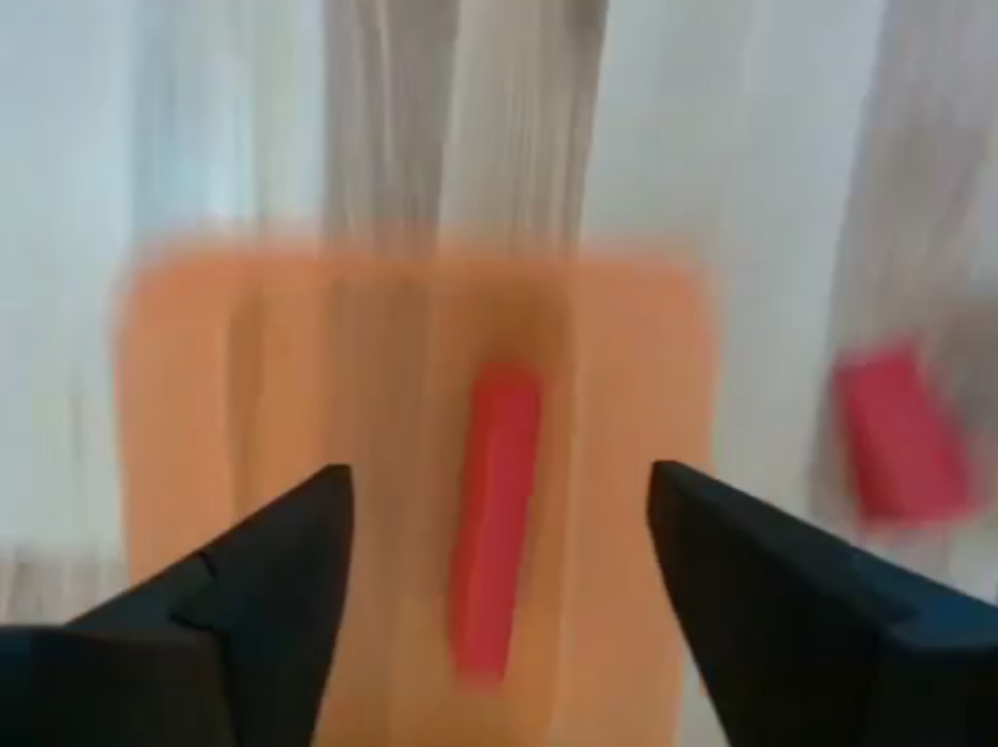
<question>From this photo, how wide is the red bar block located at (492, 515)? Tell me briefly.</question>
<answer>The true width of the red bar block located at (492, 515) is 2.1 centimetres.</answer>
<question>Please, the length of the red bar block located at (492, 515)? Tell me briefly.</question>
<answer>The longest measurement of the red bar block located at (492, 515) is around 10.3 centimetres.</answer>
